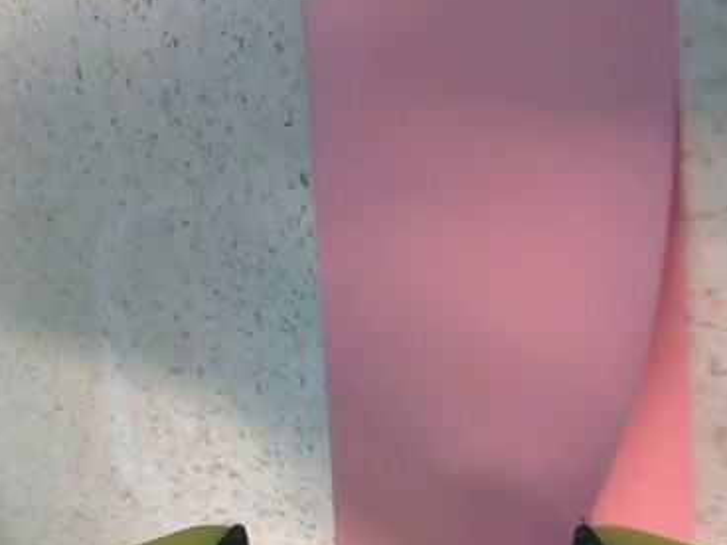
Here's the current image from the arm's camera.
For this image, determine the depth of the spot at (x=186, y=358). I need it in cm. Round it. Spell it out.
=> twenty-eight centimetres
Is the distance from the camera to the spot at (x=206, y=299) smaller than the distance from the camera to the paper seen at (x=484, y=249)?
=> no
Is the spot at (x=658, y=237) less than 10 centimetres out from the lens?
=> no
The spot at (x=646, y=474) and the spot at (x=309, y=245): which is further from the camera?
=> the spot at (x=309, y=245)
